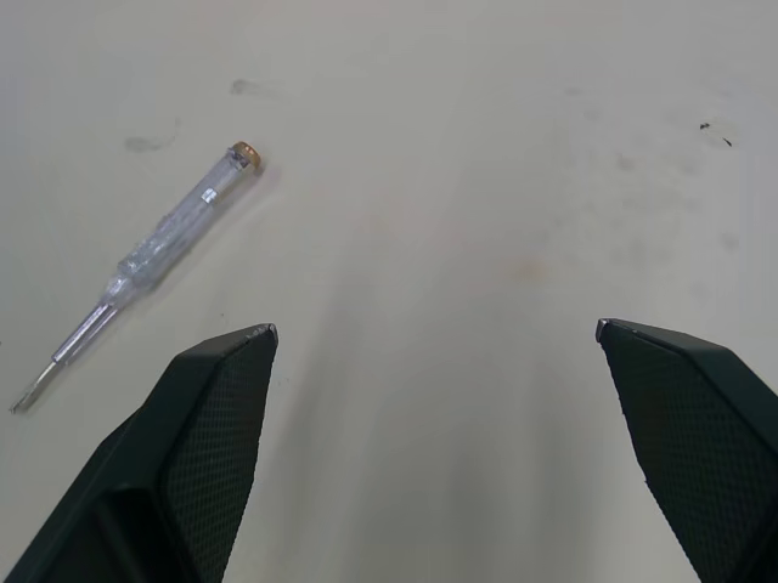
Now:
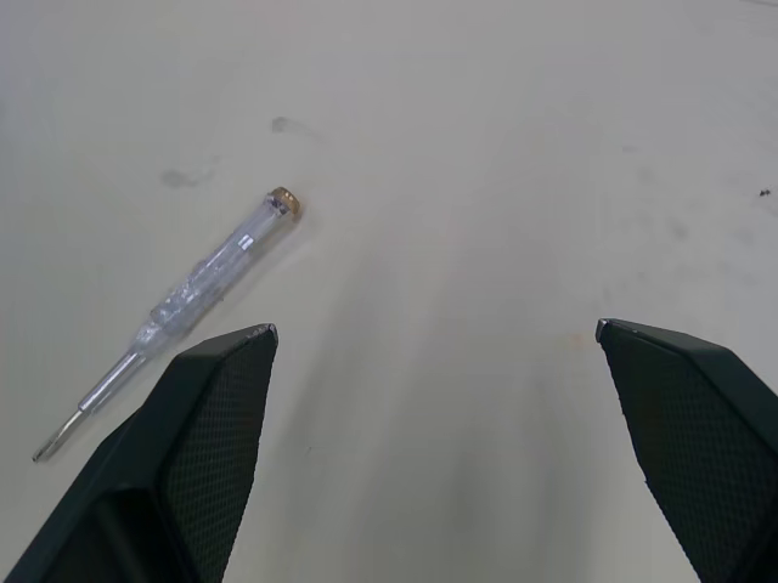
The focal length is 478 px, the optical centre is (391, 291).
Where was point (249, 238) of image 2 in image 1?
[212, 191]
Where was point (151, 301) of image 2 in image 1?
[118, 254]
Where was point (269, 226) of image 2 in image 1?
[230, 179]
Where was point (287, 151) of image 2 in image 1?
[246, 110]
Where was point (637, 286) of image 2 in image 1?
[586, 214]
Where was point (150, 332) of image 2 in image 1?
[119, 283]
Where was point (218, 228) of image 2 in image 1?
[181, 186]
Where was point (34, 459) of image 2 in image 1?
[11, 411]
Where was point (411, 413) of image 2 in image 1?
[375, 342]
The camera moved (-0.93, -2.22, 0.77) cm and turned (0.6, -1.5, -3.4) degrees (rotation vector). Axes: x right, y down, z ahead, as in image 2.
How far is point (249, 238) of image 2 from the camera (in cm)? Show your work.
Match in image 1: (212, 191)
Lens distortion: small
Corrected for the turn = (212, 191) rotated by (-0.6, 1.5, 3.4) degrees = (233, 187)
Parallax in y = 187 - 238 = -51 px
Pixels from centre = 187 - 291 = -104 px
Depth = (focal length × move down - pixels from centre × move ahead) / parallax = (478 × (-2.22) - (-104) × 0.77) / (-51) = (-1061.16 - (-80.08)) / (-51) = -981.08 / (-51) = 19.2 cm
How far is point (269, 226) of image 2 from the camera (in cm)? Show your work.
Match in image 1: (230, 179)
Lens distortion: small
Corrected for the turn = (230, 179) rotated by (-0.6, 1.5, 3.4) degrees = (251, 176)
Parallax in y = 176 - 226 = -50 px
Pixels from centre = 176 - 291 = -115 px
Depth = (focal length × move down - pixels from centre × move ahead) / parallax = (478 × (-2.22) - (-115) × 0.77) / (-50) = (-1061.16 - (-88.55)) / (-50) = -972.61 / (-50) = 19.5 cm
